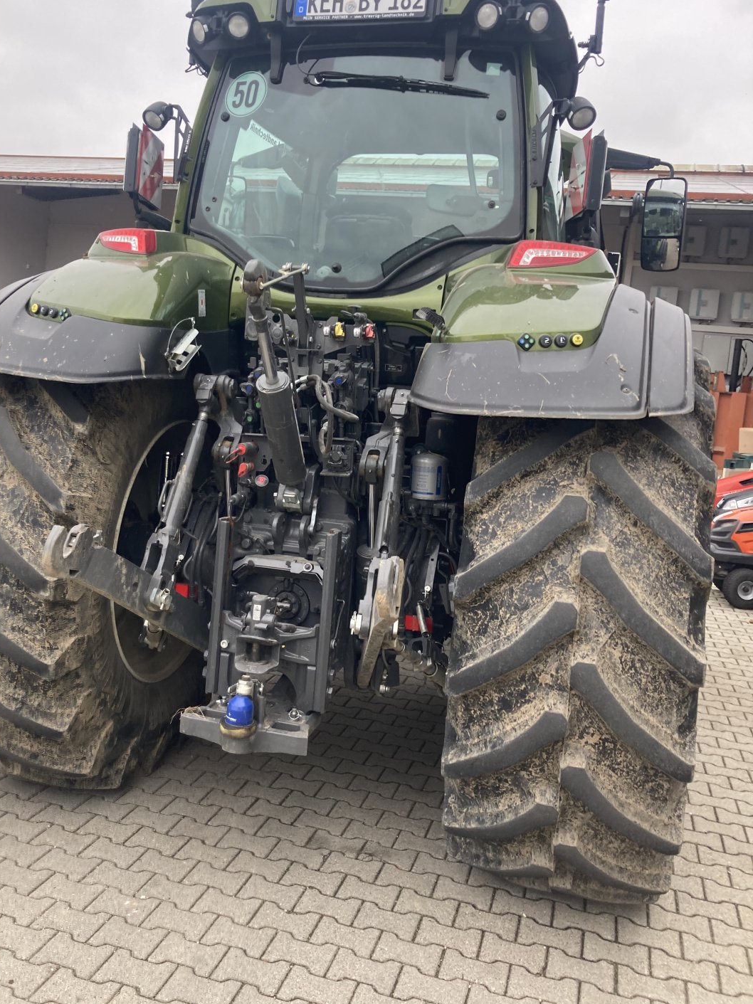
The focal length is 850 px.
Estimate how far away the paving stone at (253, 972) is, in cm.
205.3
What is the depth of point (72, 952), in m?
2.084
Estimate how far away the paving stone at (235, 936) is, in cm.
218.2
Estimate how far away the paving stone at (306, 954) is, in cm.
212.7
